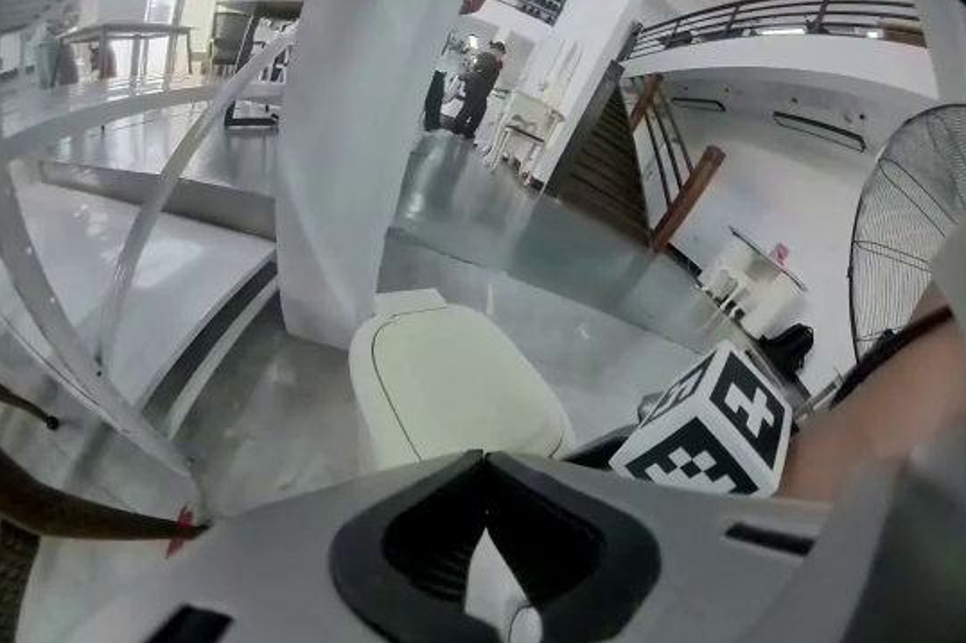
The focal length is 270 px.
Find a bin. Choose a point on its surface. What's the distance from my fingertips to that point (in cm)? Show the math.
Where the fingertips would meet: at (503, 446), depth ≈ 11.0 cm
Bin: at (442, 390), depth ≈ 29.1 cm
Ahead = object depth − fingertip depth = 29.1 − 11.0 = 18.1 cm
Right of the fingertips ≈ -5.5 cm
Down from the fingertips ≈ 2.2 cm
Total distance = √(ahead² + right² + down²) = √(18.1² + (-5.5)² + 2.2²) = 19.0 cm
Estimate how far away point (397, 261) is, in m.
0.75
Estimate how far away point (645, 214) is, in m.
2.87
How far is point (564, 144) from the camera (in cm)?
204.5
